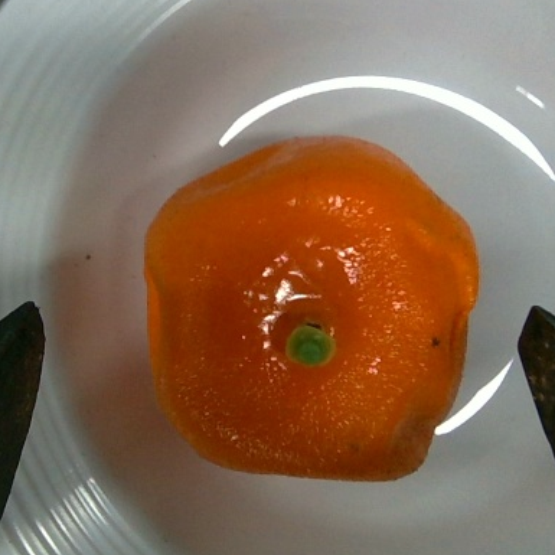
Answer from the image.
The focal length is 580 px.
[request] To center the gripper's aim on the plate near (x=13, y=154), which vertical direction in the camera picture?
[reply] Head up to aim at the plate near (x=13, y=154).
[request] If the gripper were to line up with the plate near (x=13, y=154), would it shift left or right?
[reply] From what I can see, left.
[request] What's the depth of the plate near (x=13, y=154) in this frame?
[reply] Its depth is about 13.7 cm.
